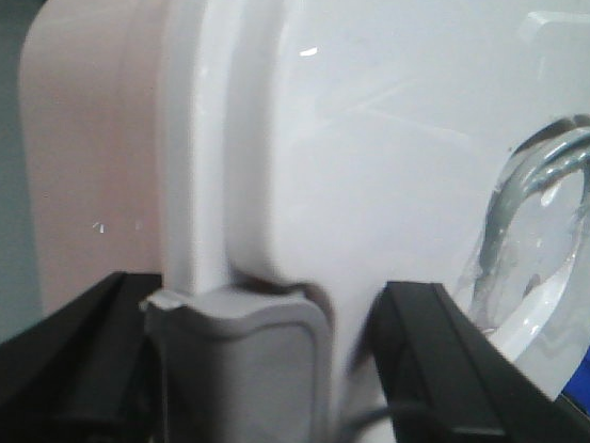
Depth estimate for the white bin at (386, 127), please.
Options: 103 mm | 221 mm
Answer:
103 mm
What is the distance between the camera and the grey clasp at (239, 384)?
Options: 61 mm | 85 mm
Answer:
85 mm
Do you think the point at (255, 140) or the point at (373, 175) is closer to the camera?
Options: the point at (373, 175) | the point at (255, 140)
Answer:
the point at (255, 140)
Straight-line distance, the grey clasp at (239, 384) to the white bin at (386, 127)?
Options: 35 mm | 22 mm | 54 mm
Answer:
54 mm
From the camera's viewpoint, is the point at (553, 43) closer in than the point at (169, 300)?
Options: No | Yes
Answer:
No
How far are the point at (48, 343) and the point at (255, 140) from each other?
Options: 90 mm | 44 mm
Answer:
44 mm
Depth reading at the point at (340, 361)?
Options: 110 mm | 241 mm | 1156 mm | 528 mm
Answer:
110 mm
